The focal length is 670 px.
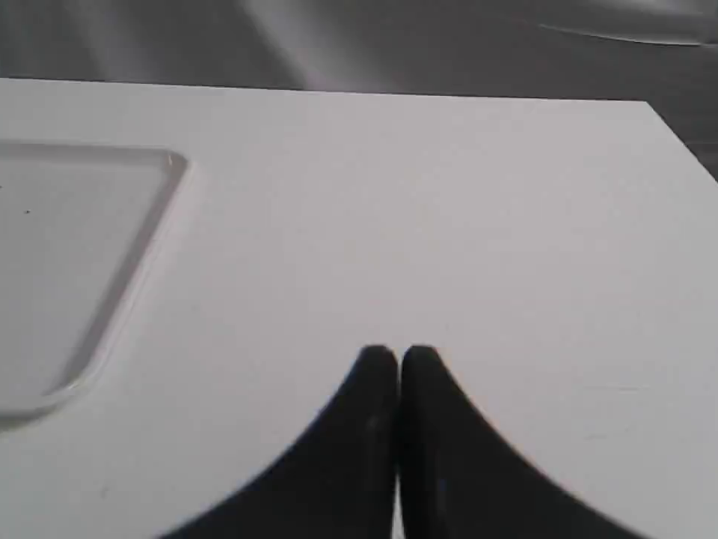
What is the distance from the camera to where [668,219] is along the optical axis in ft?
1.66

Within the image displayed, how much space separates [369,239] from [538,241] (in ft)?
0.40

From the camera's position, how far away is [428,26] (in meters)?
0.80

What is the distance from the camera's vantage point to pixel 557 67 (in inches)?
33.25

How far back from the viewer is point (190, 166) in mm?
507

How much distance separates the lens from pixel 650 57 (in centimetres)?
84.4

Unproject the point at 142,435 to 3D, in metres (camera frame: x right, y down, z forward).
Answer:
(-0.098, 0.075, 0.313)

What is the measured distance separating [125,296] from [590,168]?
0.39 m

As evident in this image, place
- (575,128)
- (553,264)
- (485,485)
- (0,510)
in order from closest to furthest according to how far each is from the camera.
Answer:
1. (485,485)
2. (0,510)
3. (553,264)
4. (575,128)

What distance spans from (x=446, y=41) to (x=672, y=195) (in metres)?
0.38

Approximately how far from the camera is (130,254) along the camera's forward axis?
0.42 meters

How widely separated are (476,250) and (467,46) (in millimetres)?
451

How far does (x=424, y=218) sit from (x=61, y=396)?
0.859ft

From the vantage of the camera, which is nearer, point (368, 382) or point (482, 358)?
point (368, 382)

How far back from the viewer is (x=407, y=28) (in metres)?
0.80

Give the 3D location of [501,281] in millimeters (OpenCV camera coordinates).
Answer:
(92, 7, 427)

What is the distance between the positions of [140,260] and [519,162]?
0.32m

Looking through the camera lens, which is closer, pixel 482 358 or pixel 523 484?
pixel 523 484

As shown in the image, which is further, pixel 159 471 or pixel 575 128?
pixel 575 128

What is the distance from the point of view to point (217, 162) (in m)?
0.53

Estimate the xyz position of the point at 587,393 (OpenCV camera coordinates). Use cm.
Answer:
(12.1, 6.6, 35.3)

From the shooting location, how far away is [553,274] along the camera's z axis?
43.7 cm

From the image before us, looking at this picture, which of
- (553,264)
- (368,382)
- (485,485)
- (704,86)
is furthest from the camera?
(704,86)
